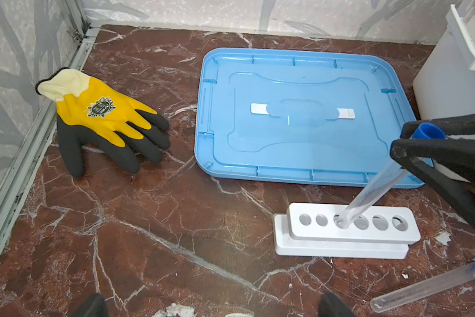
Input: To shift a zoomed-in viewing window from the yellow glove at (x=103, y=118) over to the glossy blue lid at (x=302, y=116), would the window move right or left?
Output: right
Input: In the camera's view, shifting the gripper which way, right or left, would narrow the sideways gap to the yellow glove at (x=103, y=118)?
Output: left
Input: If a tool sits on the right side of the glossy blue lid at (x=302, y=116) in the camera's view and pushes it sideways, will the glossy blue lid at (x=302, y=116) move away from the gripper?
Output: no
